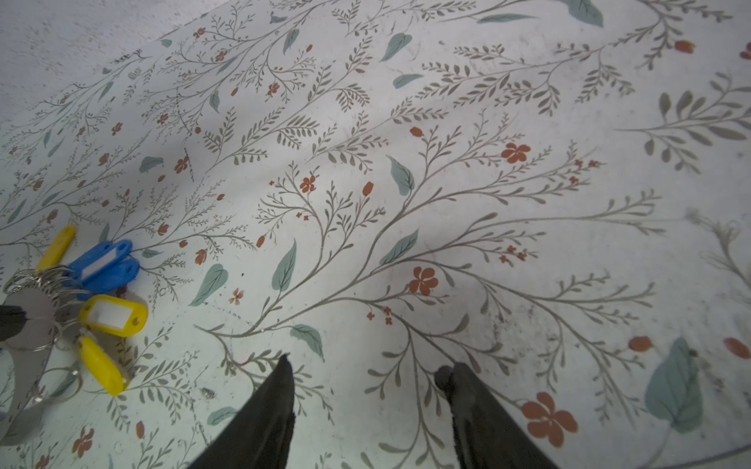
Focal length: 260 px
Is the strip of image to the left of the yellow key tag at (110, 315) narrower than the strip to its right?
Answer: yes
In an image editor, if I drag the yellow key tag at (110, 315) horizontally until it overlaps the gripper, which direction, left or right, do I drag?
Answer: right
